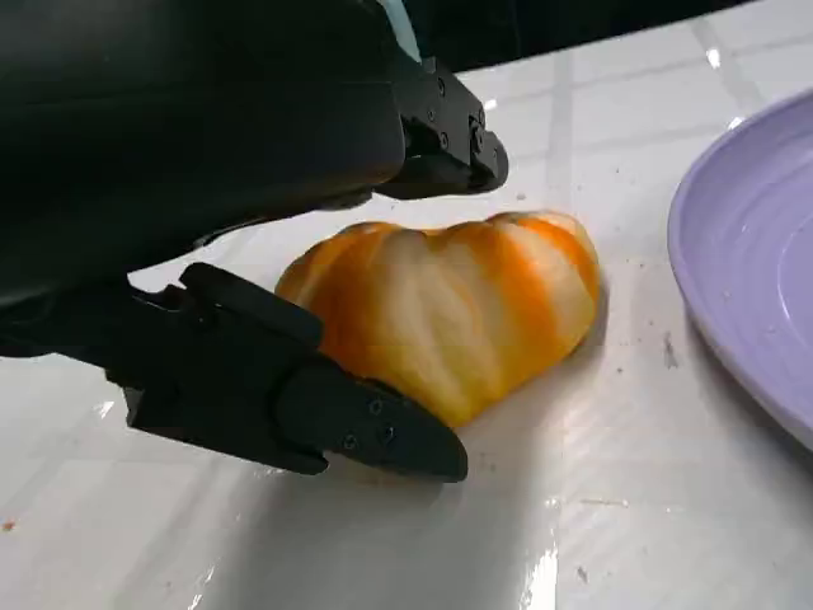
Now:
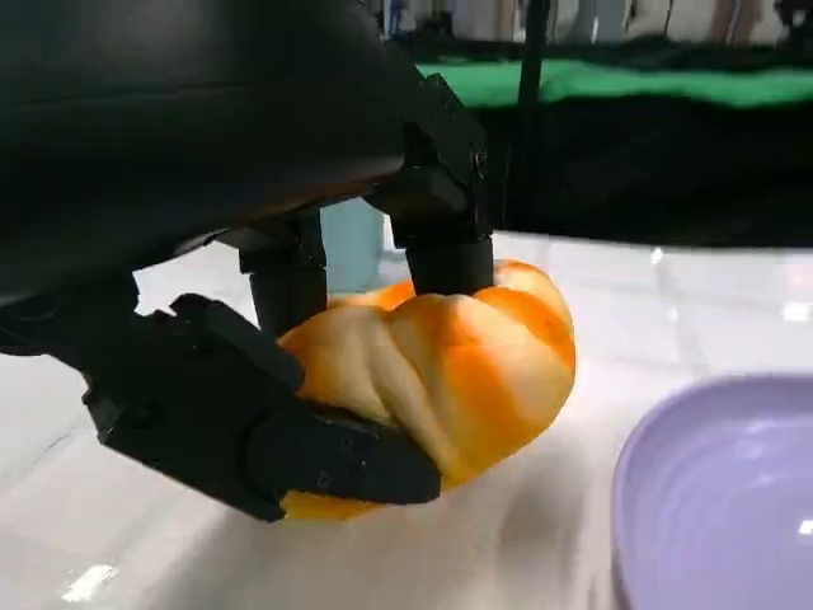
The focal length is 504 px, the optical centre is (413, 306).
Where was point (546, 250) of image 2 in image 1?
[569, 62]
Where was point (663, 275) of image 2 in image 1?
[709, 41]
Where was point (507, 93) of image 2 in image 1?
out of view
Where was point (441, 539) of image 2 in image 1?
hidden
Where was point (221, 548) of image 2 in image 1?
hidden
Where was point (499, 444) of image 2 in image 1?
moved
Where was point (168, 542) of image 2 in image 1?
hidden
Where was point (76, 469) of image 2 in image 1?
hidden
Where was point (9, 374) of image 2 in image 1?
hidden
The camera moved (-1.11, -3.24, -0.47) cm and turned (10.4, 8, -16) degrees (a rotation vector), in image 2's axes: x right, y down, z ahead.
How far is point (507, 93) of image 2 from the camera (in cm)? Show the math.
In image 1: out of view, so can't triangulate
Depth: about 69.1 cm
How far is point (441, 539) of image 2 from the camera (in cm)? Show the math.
In image 1: hidden, so can't triangulate
Depth: about 16.8 cm
